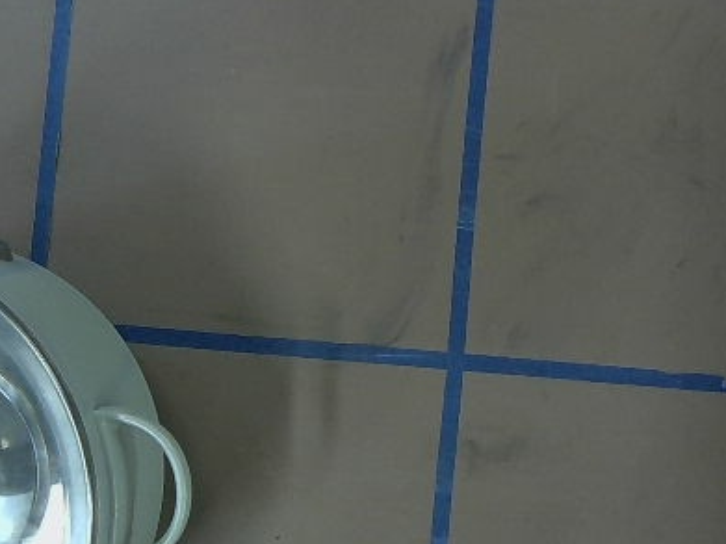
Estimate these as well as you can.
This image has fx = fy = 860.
Query: How far is the spot at <585, 67> from me, looking through this camera? Reply in plain English.
Result: The depth at the spot at <585, 67> is 50 cm.
Query: Between the spot at <450, 483> and the spot at <585, 67>, what's the distance? Reply in plain English.
Result: The spot at <450, 483> and the spot at <585, 67> are 25 cm apart.
Query: Guess how far the spot at <619, 468> is from the lens. Reply in plain English.
Result: The z-distance from the camera to the spot at <619, 468> is 49 cm.
Query: From this vantage point, how far off is the spot at <450, 483>? Reply in plain English.
Result: Relative to the camera, the spot at <450, 483> sits at a depth of 49 cm.
Query: Can you tell how far the spot at <388, 90> is from the camera? Reply in plain English.
Result: The depth of the spot at <388, 90> is 50 cm.
Query: Depth to the spot at <544, 129>, please. Reply in plain English.
Result: In this image, the depth of the spot at <544, 129> is roughly 50 cm.
